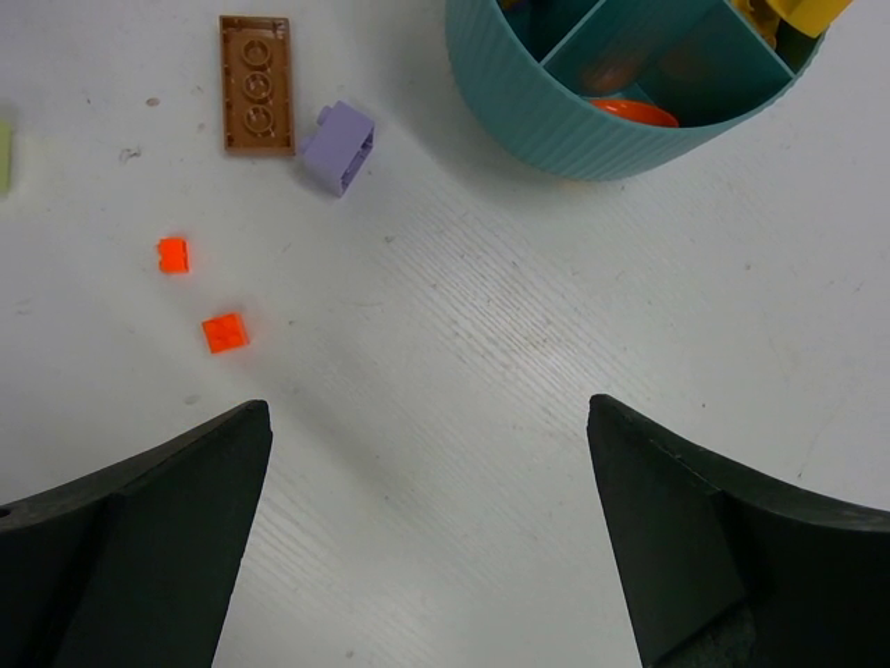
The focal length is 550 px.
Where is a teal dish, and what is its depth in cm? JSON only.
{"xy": [584, 132], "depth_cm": 21.4}
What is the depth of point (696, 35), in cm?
22.1
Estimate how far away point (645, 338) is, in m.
0.301
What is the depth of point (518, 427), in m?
0.289
